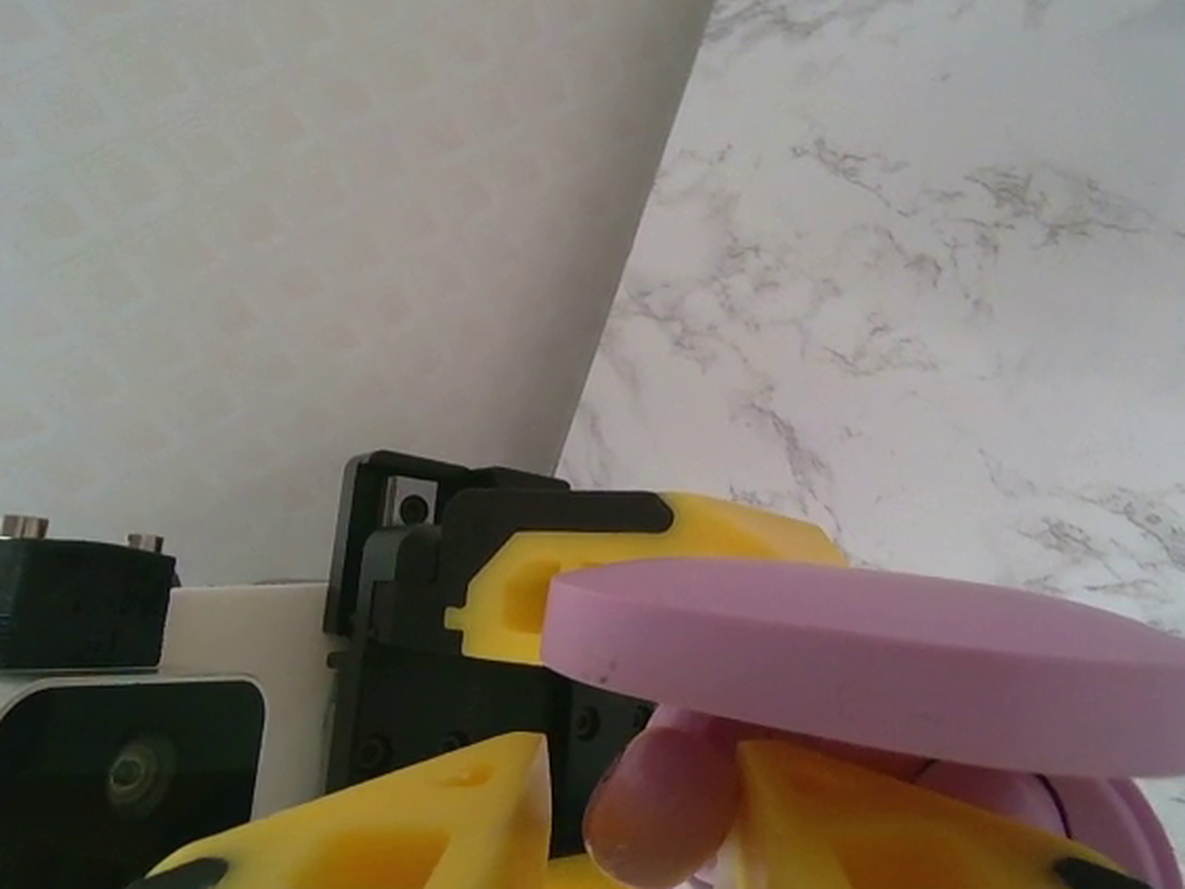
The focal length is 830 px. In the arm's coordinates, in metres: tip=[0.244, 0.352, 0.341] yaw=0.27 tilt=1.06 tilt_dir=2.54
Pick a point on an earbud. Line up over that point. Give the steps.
Earbud: at (672, 808)
Going straight down, the gripper lands at: (643, 771)
Error right in the image ~ 0.010 m
Error up in the image ~ -0.003 m
Image right, in the arm's axes = (cos(yaw), sin(yaw)) = (cos(0.27), sin(0.27)) = (0.964, 0.267)
Image up, in the arm's axes = (-sin(yaw), cos(yaw)) = (-0.267, 0.964)
Move = error right * image right + error up * image up = 0.010 * (0.964, 0.267) + (-0.003) * (-0.267, 0.964) = (0.010, 0.000) m
Goal = tip + move = (0.244, 0.352) + (0.010, 0.000) = (0.254, 0.352) m
Length of the move = sqrt(0.010**2 + 0.000**2) = 0.010 m
Lined up before moving (within 0.02 m)? 0.010 < 0.02, so yes
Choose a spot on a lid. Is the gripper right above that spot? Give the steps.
Lid: at (871, 663)
Going straight down, the gripper lands at: (643, 771)
Error right in the image ~ 0.039 m
Error up in the image ~ 0.011 m
Image right, in the arm's axes = (cos(yaw), sin(yaw)) = (cos(0.27), sin(0.27)) = (0.964, 0.267)
Image up, in the arm's axes = (-sin(yaw), cos(yaw)) = (-0.267, 0.964)
Move = error right * image right + error up * image up = 0.039 * (0.964, 0.267) + 0.011 * (-0.267, 0.964) = (0.035, 0.021) m
Goal = tip + move = (0.244, 0.352) + (0.035, 0.021) = (0.279, 0.373) m
Length of the move = sqrt(0.035**2 + 0.021**2) = 0.041 m
Lined up (within 0.02 m)? 0.041 >= 0.02, so no
